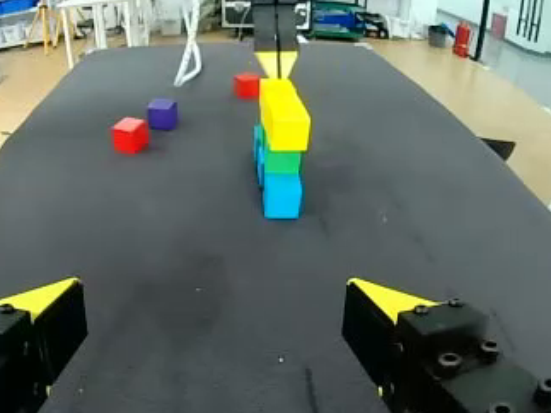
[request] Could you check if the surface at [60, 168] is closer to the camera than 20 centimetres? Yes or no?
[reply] No
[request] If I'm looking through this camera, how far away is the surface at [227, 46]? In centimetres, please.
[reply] 73.4 centimetres
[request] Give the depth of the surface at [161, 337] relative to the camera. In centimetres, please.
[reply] 21.9 centimetres
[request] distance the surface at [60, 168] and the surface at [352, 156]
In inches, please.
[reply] 13.2 inches
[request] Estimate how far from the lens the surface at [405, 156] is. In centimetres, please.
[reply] 42.0 centimetres
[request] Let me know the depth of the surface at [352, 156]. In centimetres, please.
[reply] 41.1 centimetres
